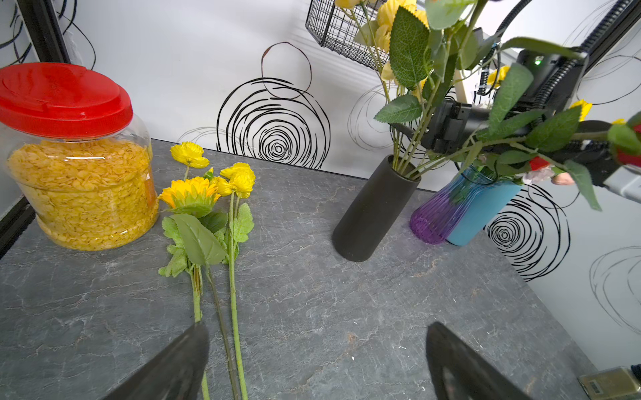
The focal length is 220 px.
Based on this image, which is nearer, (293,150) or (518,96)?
(518,96)

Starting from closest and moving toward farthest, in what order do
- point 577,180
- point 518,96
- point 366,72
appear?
point 577,180 < point 518,96 < point 366,72

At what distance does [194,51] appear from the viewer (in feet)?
1.546

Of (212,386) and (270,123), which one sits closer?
(212,386)

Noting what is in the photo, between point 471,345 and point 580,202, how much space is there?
1.740 ft

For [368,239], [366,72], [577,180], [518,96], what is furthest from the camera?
[366,72]

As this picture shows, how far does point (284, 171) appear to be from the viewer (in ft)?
2.019

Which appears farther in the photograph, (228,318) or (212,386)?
(228,318)

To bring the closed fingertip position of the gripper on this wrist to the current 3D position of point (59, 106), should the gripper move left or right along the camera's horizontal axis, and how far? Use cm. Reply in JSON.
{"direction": "left", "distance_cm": 25.2}

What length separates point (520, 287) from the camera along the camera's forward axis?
2.097ft

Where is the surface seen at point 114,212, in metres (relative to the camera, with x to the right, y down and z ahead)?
(-0.274, 0.012, 0.300)

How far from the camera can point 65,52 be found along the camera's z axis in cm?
41.0

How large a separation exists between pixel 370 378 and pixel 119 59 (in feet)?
2.368

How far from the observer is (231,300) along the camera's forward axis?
1.124 ft

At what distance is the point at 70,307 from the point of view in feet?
0.909

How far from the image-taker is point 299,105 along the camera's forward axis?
58.8cm

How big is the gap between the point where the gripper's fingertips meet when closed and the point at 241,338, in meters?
0.282

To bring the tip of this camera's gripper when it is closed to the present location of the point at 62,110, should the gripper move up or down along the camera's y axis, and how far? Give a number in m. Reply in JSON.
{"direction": "up", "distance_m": 0.135}

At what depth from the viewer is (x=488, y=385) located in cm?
6.2

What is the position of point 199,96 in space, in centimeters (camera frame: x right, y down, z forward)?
(-28.0, -23.2, 52.6)

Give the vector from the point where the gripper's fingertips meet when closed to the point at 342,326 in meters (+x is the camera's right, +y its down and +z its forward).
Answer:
(0.041, 0.148, 0.286)

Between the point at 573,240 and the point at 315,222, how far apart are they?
2.399ft

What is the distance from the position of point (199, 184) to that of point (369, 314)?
372 mm

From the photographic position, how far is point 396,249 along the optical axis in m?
0.562

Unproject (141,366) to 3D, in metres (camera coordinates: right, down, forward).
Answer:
(-0.210, 0.182, 0.264)

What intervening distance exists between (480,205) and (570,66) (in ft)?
1.148

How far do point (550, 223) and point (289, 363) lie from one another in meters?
0.837
